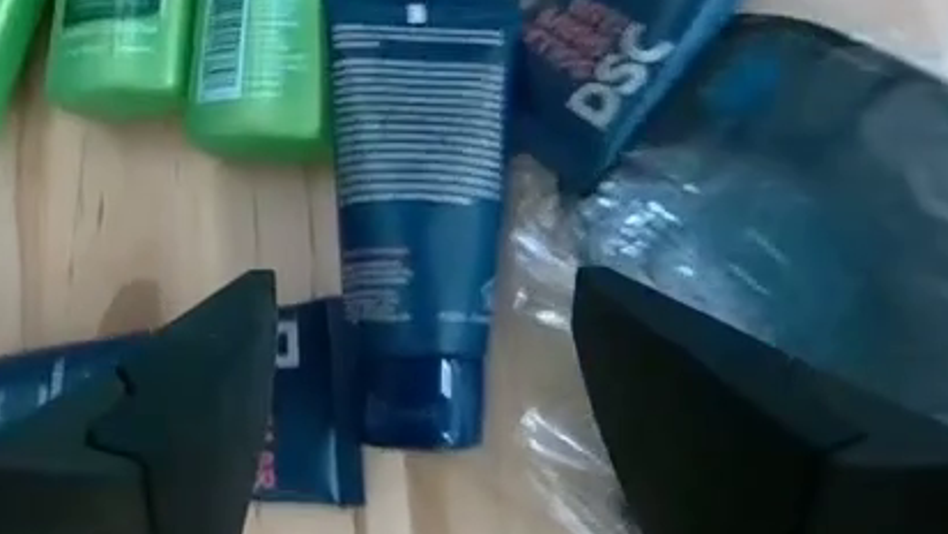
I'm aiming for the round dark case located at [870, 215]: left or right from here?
Right.
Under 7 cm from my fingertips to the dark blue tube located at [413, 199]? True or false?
True.
